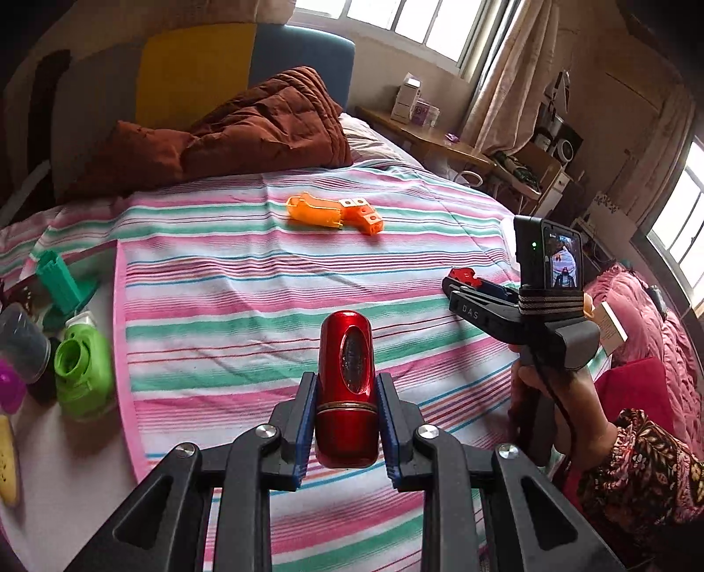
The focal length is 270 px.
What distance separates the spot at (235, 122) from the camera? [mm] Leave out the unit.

373

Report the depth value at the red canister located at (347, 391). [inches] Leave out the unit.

4.0

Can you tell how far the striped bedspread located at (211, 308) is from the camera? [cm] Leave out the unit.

20.5

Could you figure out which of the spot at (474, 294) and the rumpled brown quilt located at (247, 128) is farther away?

rumpled brown quilt located at (247, 128)

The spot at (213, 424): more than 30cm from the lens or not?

nope

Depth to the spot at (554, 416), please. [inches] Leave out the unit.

6.7

